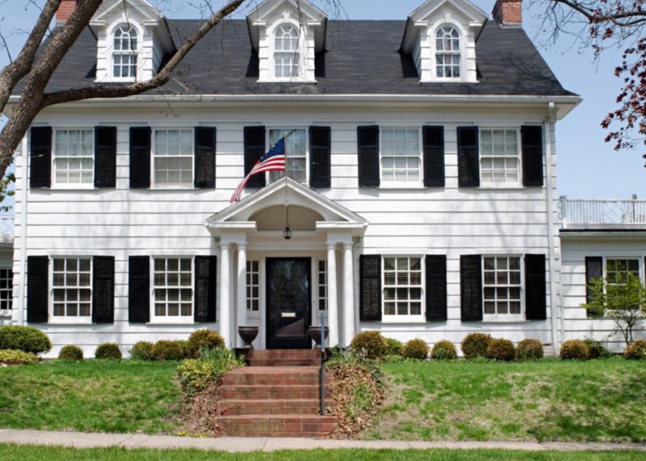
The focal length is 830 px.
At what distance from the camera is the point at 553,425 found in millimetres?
12961

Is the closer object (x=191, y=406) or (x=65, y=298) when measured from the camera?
(x=191, y=406)

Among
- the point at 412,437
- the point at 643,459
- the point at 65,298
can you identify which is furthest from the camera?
the point at 65,298

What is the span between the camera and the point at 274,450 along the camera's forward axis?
10772 millimetres

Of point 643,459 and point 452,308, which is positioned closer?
point 643,459

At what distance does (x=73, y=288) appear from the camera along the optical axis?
1991cm

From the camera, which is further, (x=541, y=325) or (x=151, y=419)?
(x=541, y=325)

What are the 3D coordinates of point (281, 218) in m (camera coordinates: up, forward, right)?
(0.28, 19.72, -0.98)

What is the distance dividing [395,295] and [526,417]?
6.98 meters

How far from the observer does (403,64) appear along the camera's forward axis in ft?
71.8

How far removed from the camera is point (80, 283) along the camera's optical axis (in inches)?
786

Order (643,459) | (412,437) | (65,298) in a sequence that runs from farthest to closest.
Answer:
(65,298)
(412,437)
(643,459)

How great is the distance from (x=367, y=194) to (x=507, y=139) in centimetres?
377

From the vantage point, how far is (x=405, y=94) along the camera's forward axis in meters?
20.1

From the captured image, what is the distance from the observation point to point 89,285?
65.3ft

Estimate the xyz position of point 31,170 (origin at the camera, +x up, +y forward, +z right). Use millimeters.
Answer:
(1448, 20083, -7088)

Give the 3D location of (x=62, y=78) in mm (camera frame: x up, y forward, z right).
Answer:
(3862, 20996, -6642)

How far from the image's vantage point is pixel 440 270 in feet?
65.4

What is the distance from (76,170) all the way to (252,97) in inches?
185

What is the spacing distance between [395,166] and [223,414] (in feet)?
29.3

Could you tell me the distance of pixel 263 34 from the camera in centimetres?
2068

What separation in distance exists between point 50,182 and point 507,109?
445 inches

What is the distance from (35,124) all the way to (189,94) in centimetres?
384
